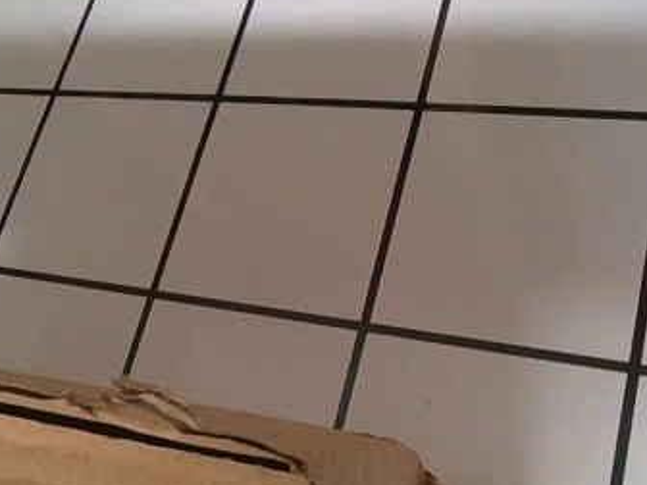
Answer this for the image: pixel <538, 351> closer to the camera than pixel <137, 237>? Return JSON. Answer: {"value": true}
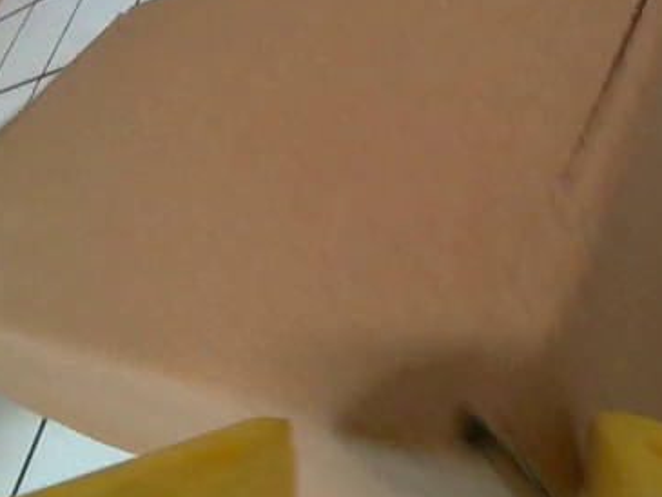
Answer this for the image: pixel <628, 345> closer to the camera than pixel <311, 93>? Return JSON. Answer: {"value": true}
